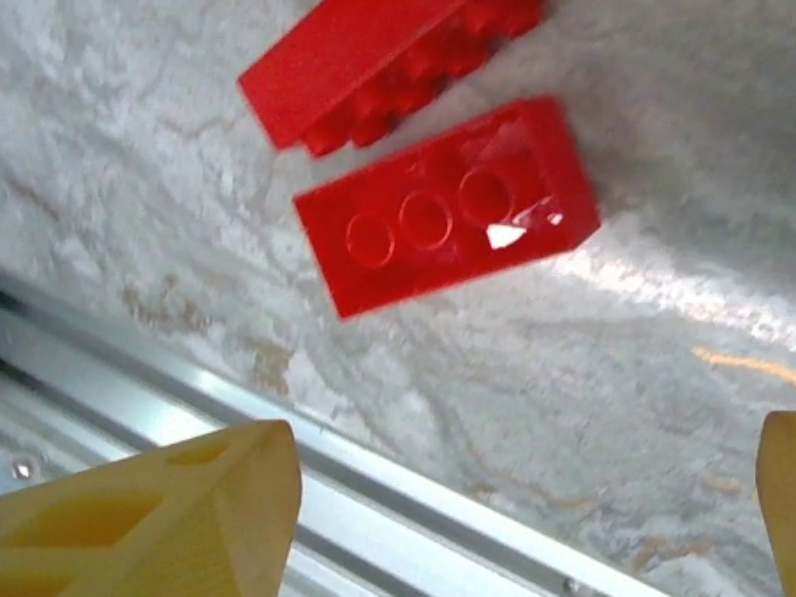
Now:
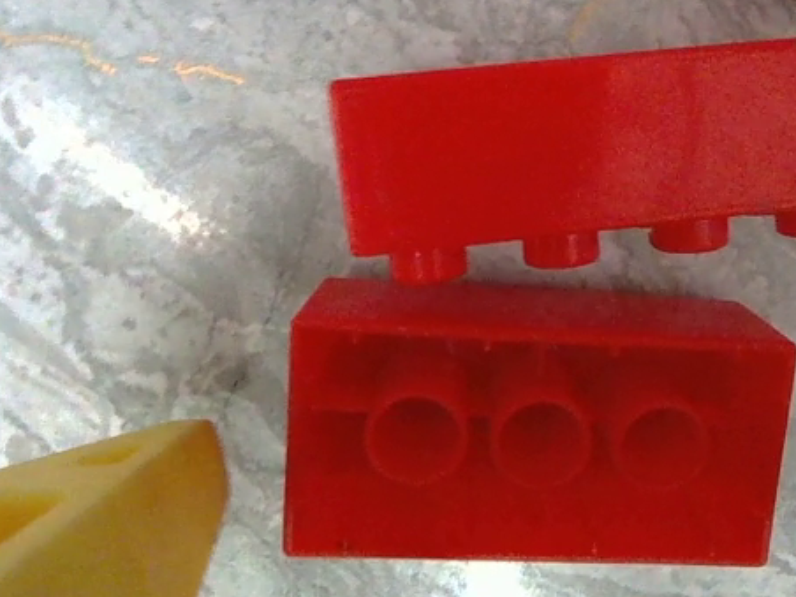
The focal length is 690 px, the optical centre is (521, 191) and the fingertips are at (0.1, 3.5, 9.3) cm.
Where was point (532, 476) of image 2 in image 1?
[426, 238]
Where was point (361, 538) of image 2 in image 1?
[368, 300]
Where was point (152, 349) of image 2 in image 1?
[302, 257]
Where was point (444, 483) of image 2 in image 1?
[394, 259]
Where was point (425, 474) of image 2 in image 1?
[383, 258]
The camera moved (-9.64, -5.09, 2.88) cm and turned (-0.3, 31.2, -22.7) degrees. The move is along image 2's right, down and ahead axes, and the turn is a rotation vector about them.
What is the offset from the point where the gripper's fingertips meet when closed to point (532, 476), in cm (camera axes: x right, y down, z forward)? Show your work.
Same point in image 1: (426, 238)
Lens distortion: small
Without the rotation = (426, 238) rotated by (0.3, -31.2, 22.7) degrees = (-41, 106)
Parallax in x = -41 - 532 = -573 px
Pixels from centre = -41 - 521 = -562 px
Depth = (focal length · move right - pixels from centre · move ahead) / parallax = (690 · (-9.64) - (-562) · 2.88) / (-573) = (-6651.6 - (-1618.56)) / (-573) = -5033.04 / (-573) = 8.8 cm
Right of the camera = (x - centre x) · depth / focal length = (532 - 521) · 8.8 / 690 = 0.1 cm
Down from the camera = (y - centre y) · depth / focal length = (476 - 191) · 8.8 / 690 = 3.6 cm
Offset = (right, down, depth) - fingertips = (0.1, 3.6, 8.8) - (0.1, 3.5, 9.3) = (0.0, 0.1, -0.5) cm
Would closing now pinch that exact spot? yes
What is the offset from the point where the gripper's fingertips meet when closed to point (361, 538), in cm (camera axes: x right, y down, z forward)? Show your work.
Same point in image 1: (368, 300)
Lens distortion: small
Without the rotation = (368, 300) rotated by (0.3, -31.2, 22.7) degrees = (-174, 150)
Parallax in x = -174 - 361 = -535 px
Pixels from centre = -174 - 521 = -695 px
Depth = (focal length · move right - pixels from centre · move ahead) / parallax = (690 · (-9.64) - (-695) · 2.88) / (-535) = (-6651.6 - (-2001.6)) / (-535) = -4650 / (-535) = 8.7 cm
Right of the camera = (x - centre x) · depth / focal length = (361 - 521) · 8.7 / 690 = -2.0 cm
Down from the camera = (y - centre y) · depth / focal length = (538 - 191) · 8.7 / 690 = 4.4 cm
Offset = (right, down, depth) - fingertips = (-2.0, 4.4, 8.7) - (0.1, 3.5, 9.3) = (-2.1, 0.9, -0.6) cm
Would closing now pinch that exact spot? maybe
